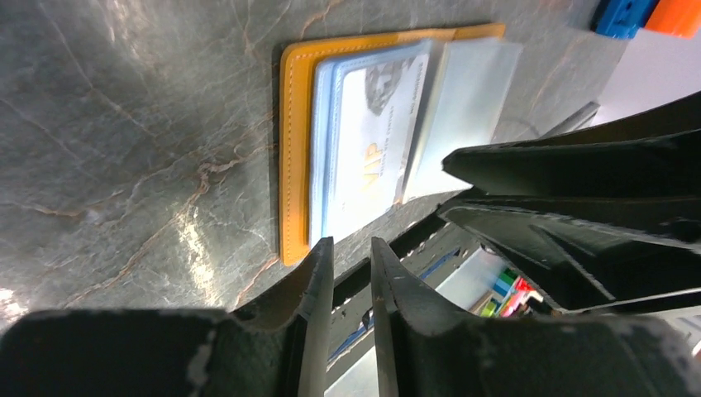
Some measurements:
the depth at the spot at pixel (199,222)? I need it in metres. ~0.13 m.
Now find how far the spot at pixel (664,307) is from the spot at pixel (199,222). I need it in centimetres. ~19 cm.
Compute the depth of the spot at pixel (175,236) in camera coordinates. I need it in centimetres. ~13 cm.
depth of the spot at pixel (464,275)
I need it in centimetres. ~52 cm.
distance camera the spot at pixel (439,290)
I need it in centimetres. ~45 cm.
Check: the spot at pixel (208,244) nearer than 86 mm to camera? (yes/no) No.
